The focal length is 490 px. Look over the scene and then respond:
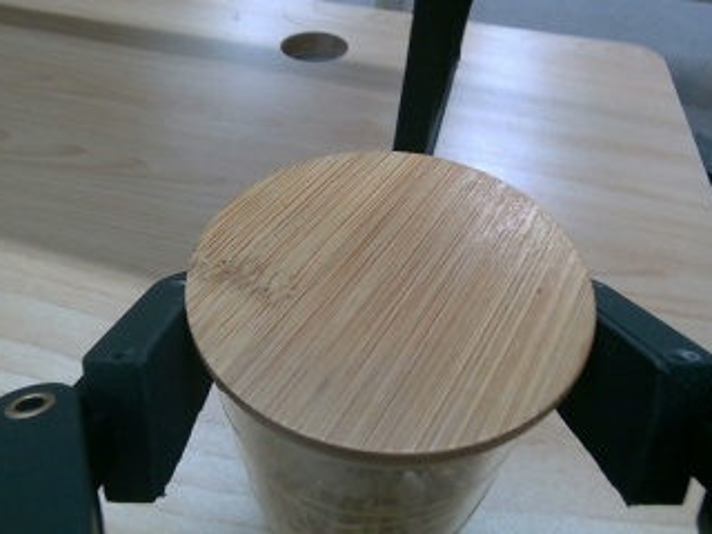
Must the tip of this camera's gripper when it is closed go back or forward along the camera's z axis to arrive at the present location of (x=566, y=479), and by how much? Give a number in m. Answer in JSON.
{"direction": "forward", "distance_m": 0.033}

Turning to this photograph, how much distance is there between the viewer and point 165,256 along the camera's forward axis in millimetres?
193

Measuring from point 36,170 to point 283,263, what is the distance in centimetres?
22.0

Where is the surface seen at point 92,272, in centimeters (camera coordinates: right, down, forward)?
(-10.3, 0.2, 18.5)

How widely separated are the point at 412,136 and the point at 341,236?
10.4cm

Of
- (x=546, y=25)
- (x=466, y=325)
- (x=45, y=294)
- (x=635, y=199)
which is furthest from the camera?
(x=546, y=25)

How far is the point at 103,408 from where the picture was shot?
63 millimetres

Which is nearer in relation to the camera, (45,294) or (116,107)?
(45,294)

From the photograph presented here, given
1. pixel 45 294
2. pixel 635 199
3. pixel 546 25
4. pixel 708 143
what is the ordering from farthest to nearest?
pixel 546 25 > pixel 708 143 > pixel 635 199 > pixel 45 294

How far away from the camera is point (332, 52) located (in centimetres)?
32.3

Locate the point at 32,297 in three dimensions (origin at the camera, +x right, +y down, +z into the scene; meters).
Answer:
(-0.122, 0.011, 0.175)

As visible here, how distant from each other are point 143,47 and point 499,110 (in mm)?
232

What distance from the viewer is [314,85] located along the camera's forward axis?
11.48 inches

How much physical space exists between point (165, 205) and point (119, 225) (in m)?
0.02

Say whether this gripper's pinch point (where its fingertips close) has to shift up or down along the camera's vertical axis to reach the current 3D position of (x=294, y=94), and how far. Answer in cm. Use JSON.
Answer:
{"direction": "up", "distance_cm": 10.8}

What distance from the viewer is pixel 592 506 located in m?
0.14

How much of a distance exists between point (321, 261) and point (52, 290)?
0.522 ft

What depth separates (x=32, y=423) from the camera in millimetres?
56

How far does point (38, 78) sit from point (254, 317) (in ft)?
1.01

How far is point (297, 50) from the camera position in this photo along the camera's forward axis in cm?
32.2

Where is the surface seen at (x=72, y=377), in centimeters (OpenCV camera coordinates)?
(-9.4, 3.6, 15.5)

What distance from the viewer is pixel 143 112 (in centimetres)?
26.2

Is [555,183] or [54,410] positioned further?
[555,183]

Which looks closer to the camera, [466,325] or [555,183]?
[466,325]

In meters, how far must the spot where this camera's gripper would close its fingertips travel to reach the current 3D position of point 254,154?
0.15

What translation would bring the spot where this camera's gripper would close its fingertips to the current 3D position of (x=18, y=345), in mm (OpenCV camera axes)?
(-120, 21, 49)

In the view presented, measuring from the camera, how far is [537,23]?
6.207ft
